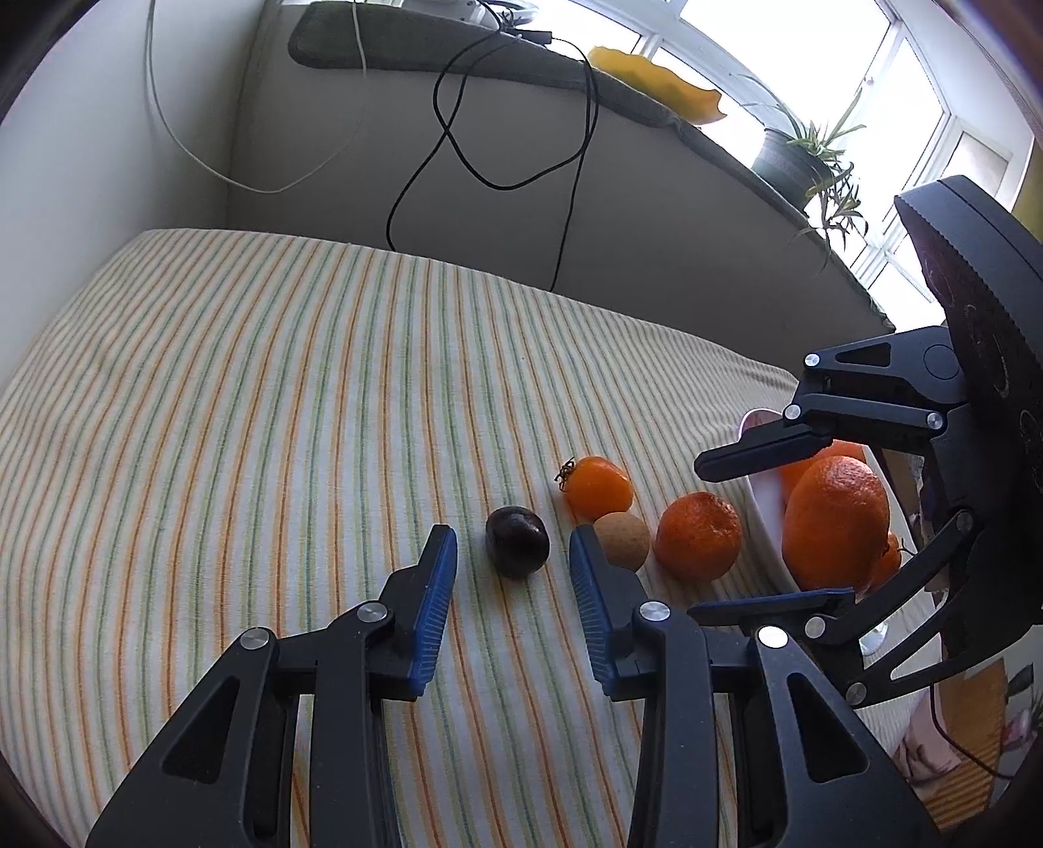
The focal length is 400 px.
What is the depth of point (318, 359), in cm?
15.6
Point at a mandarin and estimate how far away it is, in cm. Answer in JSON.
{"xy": [698, 537], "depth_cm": 14.0}
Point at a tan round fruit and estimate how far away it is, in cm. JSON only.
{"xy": [624, 540], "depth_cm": 13.3}
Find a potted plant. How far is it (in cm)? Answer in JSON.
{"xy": [809, 164], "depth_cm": 35.2}
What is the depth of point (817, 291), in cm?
54.8
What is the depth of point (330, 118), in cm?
27.3
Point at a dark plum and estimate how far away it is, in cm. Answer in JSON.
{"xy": [517, 542], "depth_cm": 12.0}
